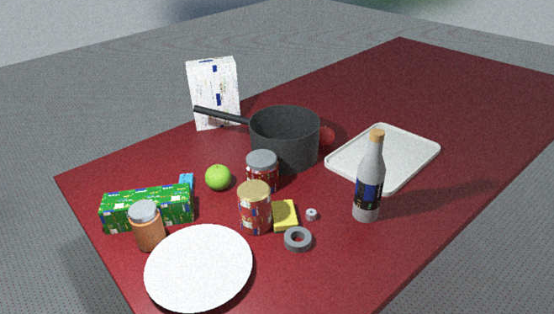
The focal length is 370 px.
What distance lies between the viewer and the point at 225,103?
47.37 inches

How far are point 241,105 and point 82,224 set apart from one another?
27.10 inches

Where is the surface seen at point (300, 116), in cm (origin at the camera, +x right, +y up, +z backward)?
(7.0, 12.2, -112.9)

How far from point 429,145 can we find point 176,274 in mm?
805

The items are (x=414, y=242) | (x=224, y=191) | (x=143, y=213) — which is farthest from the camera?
(x=224, y=191)

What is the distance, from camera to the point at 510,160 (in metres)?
1.064

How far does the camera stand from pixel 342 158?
108.4 centimetres

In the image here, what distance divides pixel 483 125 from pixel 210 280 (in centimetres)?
98.9

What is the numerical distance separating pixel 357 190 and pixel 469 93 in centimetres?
83.1

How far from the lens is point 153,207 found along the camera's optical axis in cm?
78.3

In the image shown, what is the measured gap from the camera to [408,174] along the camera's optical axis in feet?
3.338

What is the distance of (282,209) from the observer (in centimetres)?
88.7

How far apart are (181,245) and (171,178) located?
261 mm

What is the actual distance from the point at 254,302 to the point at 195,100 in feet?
2.235

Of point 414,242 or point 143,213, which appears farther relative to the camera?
point 414,242

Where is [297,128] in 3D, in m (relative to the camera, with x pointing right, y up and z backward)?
(0.062, 0.089, -1.157)

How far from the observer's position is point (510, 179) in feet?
3.307

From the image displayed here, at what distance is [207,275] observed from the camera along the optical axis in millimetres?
762

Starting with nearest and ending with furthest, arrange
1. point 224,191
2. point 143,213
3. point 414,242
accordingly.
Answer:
point 143,213 → point 414,242 → point 224,191

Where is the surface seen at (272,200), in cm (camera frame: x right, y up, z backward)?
(-1.1, -11.1, -94.8)

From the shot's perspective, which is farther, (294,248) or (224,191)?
(224,191)

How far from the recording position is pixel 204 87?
115.6cm
